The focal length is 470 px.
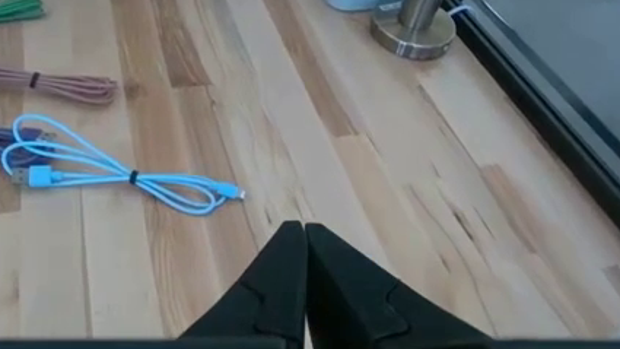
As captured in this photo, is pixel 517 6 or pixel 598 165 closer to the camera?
pixel 598 165

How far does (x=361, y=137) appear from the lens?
1.491 ft

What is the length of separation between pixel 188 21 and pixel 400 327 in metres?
0.50

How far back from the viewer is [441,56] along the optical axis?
563mm

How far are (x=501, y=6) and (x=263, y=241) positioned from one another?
258.9 centimetres

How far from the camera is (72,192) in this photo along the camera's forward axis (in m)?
0.35

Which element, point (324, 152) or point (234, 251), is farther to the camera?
point (324, 152)

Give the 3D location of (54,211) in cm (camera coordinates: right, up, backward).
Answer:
(-19.0, -2.7, -33.5)

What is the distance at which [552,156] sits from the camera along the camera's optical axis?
19.58 inches

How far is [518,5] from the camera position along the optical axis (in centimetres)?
260.2

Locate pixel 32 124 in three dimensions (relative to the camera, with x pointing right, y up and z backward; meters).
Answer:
(-0.235, 0.042, -0.377)

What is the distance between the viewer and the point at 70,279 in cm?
30.8

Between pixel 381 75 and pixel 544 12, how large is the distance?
250.0cm

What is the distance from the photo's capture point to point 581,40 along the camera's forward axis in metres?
2.49

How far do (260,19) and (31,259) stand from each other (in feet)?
1.16

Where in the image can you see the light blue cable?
(107, 165)

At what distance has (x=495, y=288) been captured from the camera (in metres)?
0.39

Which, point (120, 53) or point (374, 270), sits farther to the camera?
point (120, 53)
